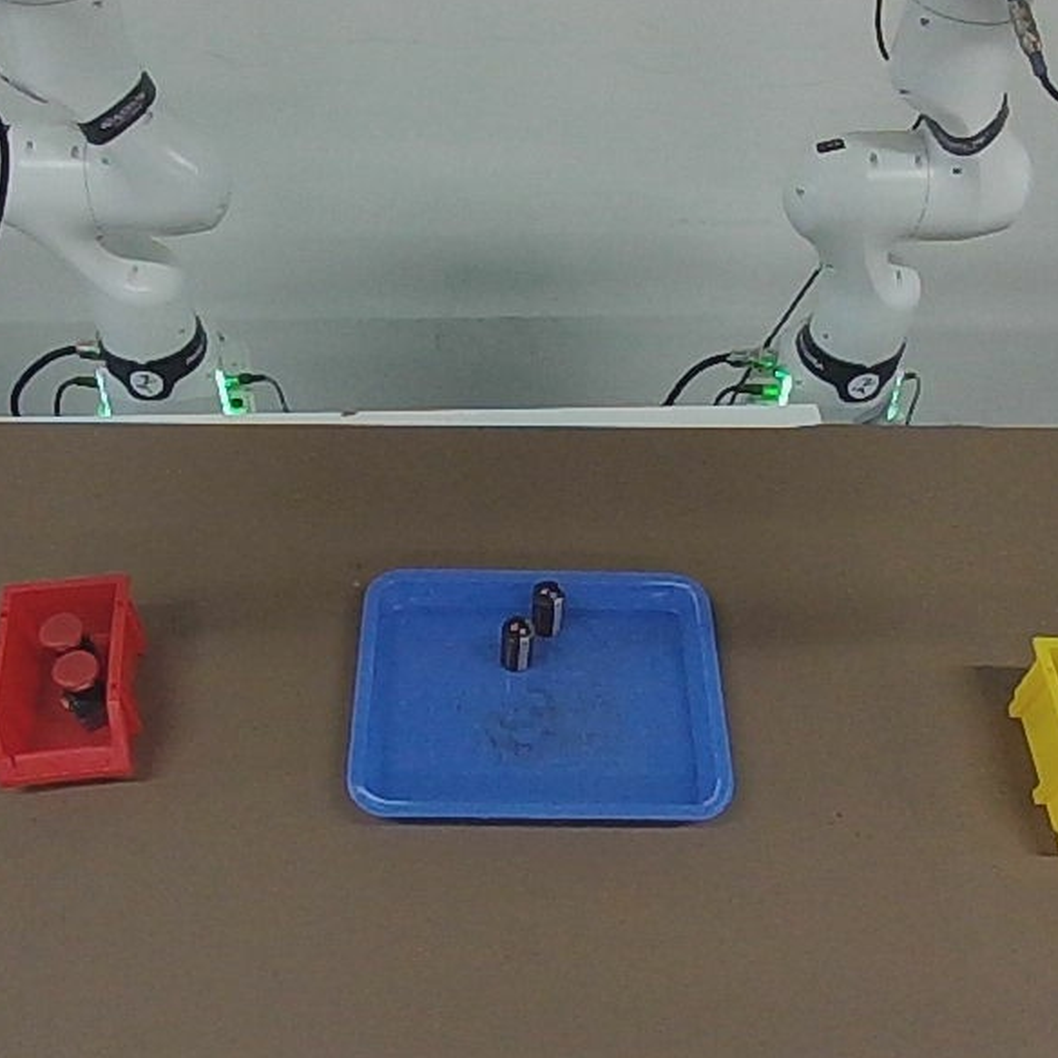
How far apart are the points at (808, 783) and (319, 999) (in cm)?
46.0
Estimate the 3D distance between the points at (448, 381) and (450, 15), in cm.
63.9
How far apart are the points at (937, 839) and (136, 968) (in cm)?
67.7
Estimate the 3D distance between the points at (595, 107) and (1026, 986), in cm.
129.7
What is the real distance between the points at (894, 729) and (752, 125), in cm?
103.1
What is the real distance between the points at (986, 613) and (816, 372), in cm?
37.6
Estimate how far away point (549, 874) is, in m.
0.94
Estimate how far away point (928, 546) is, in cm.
115.0
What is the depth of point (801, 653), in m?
1.07
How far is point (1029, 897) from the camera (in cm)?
92.8
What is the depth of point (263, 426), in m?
1.24
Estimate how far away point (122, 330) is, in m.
1.24
